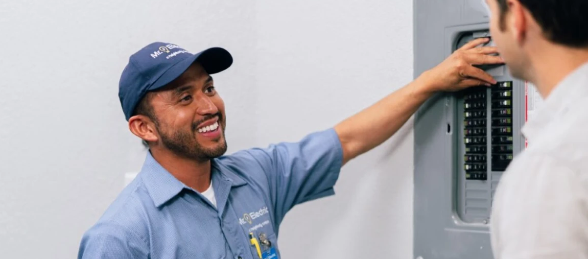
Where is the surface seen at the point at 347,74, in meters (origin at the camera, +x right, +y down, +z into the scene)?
(0.13, -0.13, 1.66)

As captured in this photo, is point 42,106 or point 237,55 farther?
point 237,55

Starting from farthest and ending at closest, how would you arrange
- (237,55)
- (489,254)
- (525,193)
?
(237,55)
(489,254)
(525,193)

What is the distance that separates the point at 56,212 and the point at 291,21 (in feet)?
2.36

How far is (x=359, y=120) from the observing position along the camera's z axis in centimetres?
152

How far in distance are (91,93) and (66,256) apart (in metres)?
0.36

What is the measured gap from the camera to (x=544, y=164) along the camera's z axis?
0.74 meters

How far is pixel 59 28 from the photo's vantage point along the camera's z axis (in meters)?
1.54

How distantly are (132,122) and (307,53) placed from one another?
478mm

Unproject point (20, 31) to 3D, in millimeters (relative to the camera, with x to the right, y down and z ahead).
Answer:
(-576, -206, 1498)

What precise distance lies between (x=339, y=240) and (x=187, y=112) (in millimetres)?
503

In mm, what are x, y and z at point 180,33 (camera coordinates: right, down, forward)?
(-281, -236, 1739)

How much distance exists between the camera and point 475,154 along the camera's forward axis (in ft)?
4.63

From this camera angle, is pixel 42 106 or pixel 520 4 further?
pixel 42 106

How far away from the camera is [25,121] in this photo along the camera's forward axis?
1.51m

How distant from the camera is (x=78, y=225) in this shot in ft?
5.15

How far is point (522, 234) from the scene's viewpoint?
0.74m

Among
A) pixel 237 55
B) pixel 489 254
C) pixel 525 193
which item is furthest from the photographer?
pixel 237 55

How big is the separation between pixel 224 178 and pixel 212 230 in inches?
5.6

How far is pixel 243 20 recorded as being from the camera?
1841 mm

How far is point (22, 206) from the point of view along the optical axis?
150cm

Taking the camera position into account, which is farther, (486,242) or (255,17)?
(255,17)

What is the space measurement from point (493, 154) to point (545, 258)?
2.23ft
